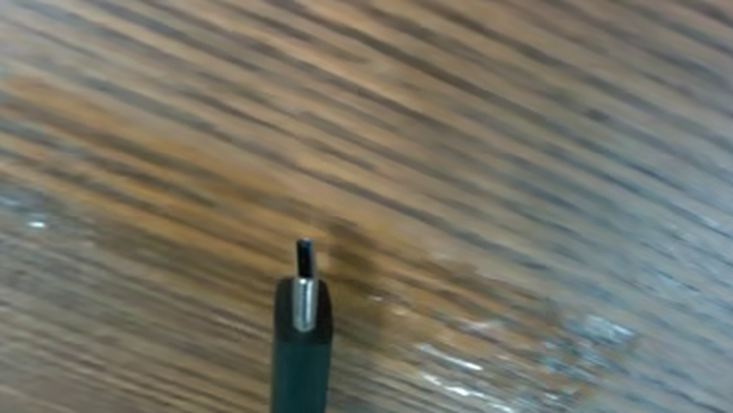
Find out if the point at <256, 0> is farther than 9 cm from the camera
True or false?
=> False
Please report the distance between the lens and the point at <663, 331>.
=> About 9.1 cm
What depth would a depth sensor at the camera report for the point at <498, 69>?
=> About 7.6 cm
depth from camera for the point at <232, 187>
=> About 7.8 cm
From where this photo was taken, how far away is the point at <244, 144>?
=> About 7.6 cm
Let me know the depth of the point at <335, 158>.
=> About 7.8 cm
